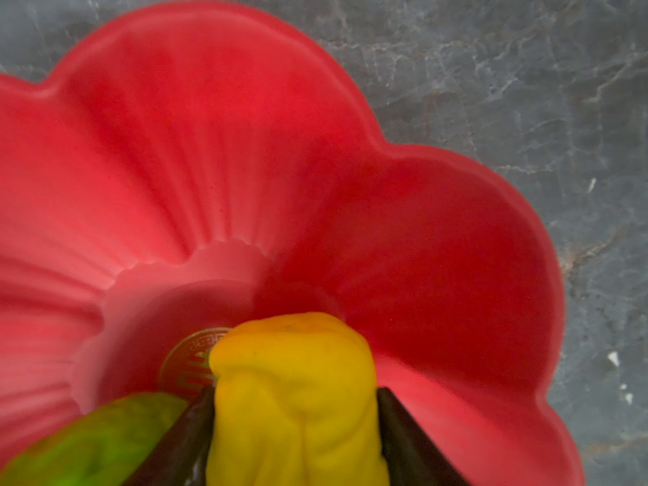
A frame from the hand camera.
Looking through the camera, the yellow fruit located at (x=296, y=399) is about 7.2 centimeters away.
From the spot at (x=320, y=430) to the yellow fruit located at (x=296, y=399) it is 0.9 centimeters.
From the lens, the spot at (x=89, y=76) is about 6.4 centimeters away.
